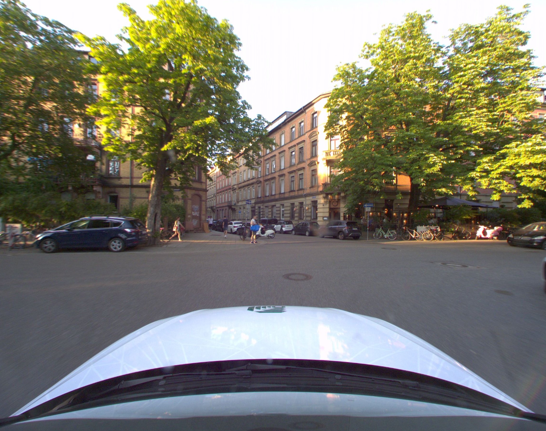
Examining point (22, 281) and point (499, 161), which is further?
point (499, 161)

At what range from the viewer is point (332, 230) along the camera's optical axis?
1961cm

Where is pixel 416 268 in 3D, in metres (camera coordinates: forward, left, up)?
(7.31, -4.36, -1.62)

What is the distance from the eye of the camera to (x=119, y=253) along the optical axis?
10.5 m

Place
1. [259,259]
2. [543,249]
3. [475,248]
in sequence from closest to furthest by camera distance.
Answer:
[543,249] < [259,259] < [475,248]

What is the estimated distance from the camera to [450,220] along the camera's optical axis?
870 inches

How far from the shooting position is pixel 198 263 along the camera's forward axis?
7800 mm

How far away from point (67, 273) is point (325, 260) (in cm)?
788

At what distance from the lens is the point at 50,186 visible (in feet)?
56.7

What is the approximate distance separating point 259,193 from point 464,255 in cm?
3265

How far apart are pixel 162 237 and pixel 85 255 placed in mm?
4405

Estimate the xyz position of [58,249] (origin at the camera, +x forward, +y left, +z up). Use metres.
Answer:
(10.21, 9.88, -1.53)

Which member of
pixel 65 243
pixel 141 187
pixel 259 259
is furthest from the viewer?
pixel 141 187

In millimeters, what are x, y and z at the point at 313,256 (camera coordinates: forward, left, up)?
(9345, -1574, -1621)

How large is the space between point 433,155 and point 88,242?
2055 centimetres

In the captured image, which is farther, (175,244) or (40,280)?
(175,244)

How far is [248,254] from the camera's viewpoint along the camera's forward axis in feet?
33.4

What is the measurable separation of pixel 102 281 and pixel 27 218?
1477 cm

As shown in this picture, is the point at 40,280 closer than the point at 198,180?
Yes

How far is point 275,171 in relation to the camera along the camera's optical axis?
3605 cm

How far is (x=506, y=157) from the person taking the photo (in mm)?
16186

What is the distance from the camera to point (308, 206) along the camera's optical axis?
28473 millimetres

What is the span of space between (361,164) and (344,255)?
26.3 ft
